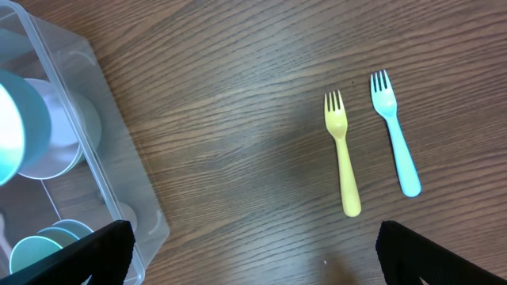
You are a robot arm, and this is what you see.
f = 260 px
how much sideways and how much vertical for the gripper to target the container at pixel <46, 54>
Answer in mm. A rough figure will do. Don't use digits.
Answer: one hundred ninety-eight millimetres left, forty-six millimetres up
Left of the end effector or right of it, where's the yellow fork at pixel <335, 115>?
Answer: right
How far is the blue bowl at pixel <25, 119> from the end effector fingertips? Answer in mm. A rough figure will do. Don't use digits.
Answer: two hundred forty-six millimetres
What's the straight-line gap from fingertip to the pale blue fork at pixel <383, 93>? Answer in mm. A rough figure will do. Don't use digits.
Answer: two hundred seventy millimetres
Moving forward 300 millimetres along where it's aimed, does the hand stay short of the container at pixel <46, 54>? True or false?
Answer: false
